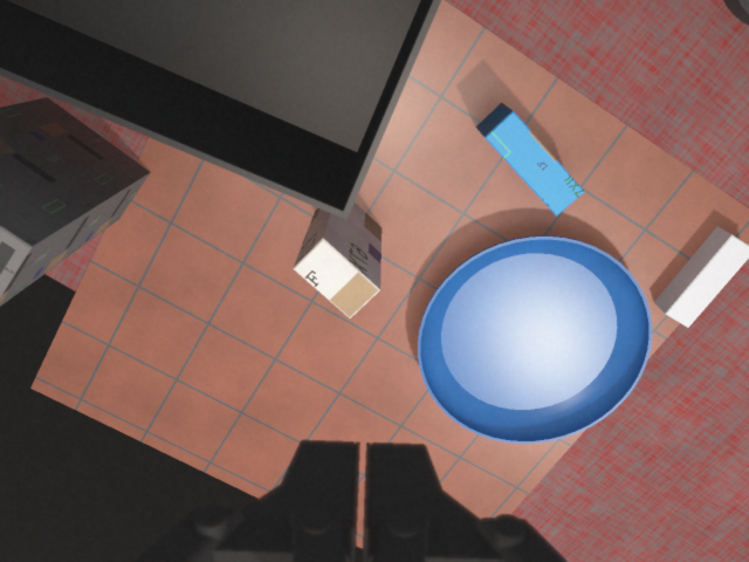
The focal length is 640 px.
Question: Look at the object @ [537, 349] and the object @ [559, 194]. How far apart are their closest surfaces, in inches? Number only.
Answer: 0.8

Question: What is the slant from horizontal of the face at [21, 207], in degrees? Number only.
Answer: 90

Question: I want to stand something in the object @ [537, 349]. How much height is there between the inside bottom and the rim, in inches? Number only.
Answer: 0.7

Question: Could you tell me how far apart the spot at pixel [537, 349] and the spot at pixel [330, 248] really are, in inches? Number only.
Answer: 8.7

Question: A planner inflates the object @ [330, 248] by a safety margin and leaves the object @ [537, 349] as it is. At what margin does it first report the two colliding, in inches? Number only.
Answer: 2.1

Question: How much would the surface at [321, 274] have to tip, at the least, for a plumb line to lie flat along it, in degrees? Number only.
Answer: 90

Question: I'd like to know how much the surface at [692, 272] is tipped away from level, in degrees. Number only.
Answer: 89

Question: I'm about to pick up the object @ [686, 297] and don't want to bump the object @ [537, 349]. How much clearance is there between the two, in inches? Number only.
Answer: 0.4

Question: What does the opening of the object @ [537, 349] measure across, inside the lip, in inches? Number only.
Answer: 6.5

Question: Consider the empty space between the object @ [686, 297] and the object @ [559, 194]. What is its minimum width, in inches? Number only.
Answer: 4.4

